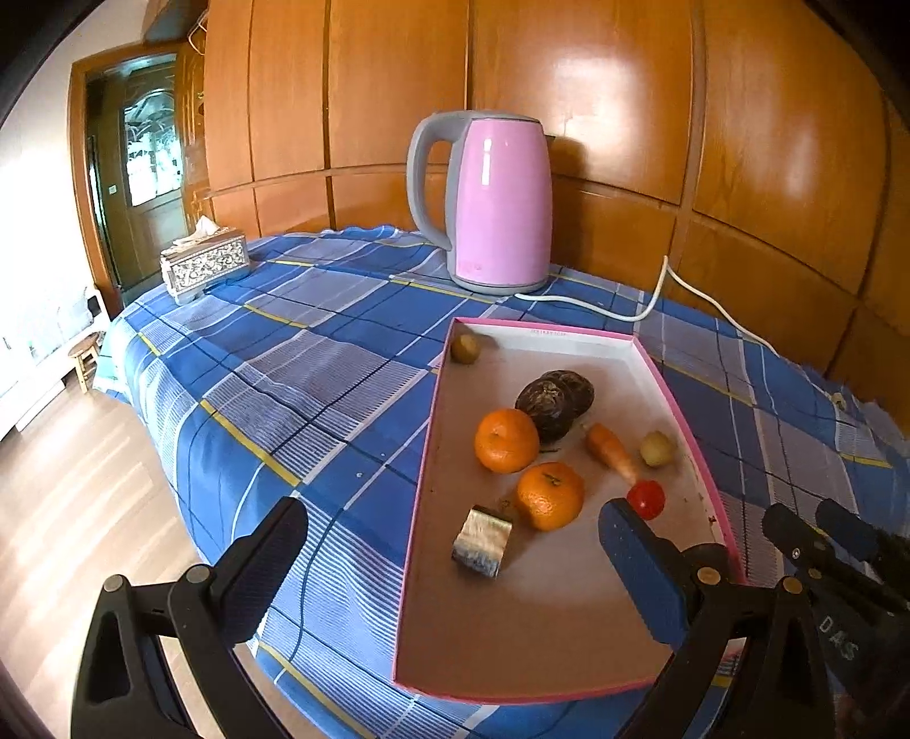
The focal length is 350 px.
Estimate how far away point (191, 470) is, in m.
0.247
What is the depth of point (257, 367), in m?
0.320
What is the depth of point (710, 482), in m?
0.180
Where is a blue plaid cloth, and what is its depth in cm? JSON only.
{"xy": [292, 381], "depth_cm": 30.2}
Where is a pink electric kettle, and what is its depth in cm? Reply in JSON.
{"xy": [497, 237], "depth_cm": 40.0}
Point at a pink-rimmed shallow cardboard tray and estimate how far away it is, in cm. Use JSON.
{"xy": [554, 630], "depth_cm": 14.4}
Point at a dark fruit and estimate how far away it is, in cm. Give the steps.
Position in the image: (545, 401)
Edge pixels: (531, 382), (566, 432)
Size in pixels = sqrt((566 - 531)^2 + (432 - 382)^2) = 61 px
Actual size: about 4.3 cm
Distance from the camera = focal length * actual size / size in pixels = 350 * 4.3 / 61 = 24.7 cm
